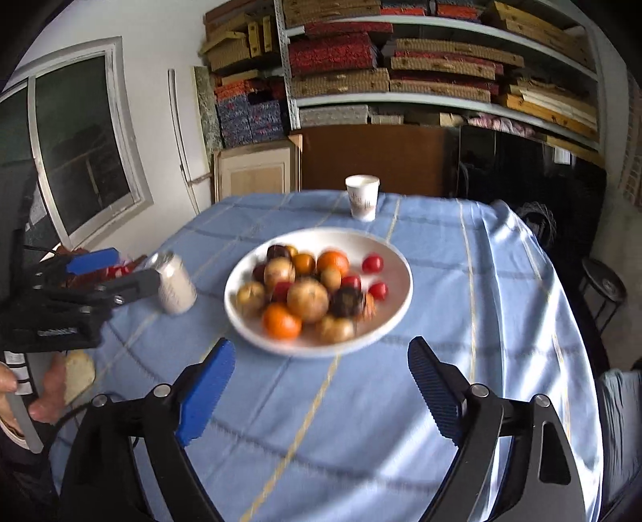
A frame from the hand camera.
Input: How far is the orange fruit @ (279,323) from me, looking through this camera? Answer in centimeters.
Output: 26.2 centimeters from the camera.
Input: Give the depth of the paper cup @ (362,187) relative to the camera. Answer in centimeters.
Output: I'd say 48.3 centimeters.
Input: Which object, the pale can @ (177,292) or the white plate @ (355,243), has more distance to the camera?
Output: That would be the white plate.
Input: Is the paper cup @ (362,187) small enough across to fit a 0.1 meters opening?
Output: Yes
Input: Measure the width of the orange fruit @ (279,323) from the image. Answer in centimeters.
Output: About 4.6 centimeters.
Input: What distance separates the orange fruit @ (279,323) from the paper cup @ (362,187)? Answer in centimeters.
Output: 34.5 centimeters or so.
